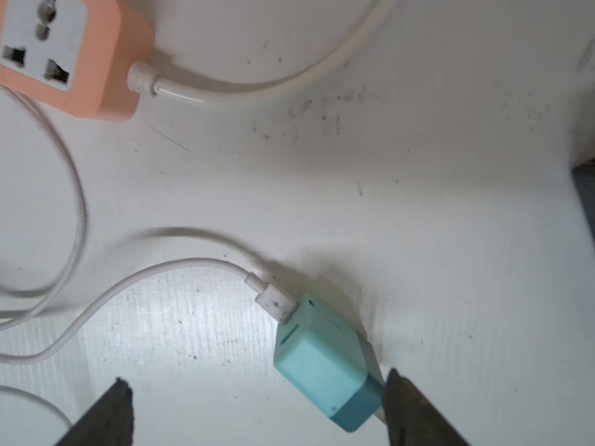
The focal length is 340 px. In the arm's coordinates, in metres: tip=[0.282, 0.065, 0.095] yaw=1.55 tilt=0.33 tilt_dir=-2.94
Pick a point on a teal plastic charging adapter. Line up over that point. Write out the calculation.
Teal plastic charging adapter: pixel (326, 360)
Going straight down, the gripper lands at: (268, 292)
Gap right in the image ≈ 0.025 m
Gap up in the image ≈ -0.014 m
Image right, in the arm's axes = (cos(yaw), sin(yaw)) = (cos(1.55), sin(1.55)) = (0.021, 1.000)
Image up, in the arm's axes = (-sin(yaw), cos(yaw)) = (-1.000, 0.021)
Move = gap right · image right + gap up · image up = 0.025 · (0.021, 1.000) + (-0.014) · (-1.000, 0.021) = (0.015, 0.025) m
Target = tip + move = (0.282, 0.065) + (0.015, 0.025) = (0.297, 0.090) m
Length of the move = √(0.015² + 0.025²) = 0.029 m
Already lined up (within 0.02 m)? 0.029 ≥ 0.02, so no
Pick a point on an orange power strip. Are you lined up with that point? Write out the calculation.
Orange power strip: pixel (4, 15)
Going straight down, the gripper lands at: (268, 292)
Gap right in the image ≈ -0.108 m
Gap up in the image ≈ 0.116 m
Image right, in the arm's axes = (cos(yaw), sin(yaw)) = (cos(1.55), sin(1.55)) = (0.021, 1.000)
Image up, in the arm's axes = (-sin(yaw), cos(yaw)) = (-1.000, 0.021)
Move = gap right · image right + gap up · image up = -0.108 · (0.021, 1.000) + 0.116 · (-1.000, 0.021) = (-0.118, -0.106) m
Target = tip + move = (0.282, 0.065) + (-0.118, -0.106) = (0.164, -0.041) m
Length of the move = √((-0.118)² + (-0.106)²) = 0.159 m
Lined up (within 0.02 m)? 0.159 ≥ 0.02, so no
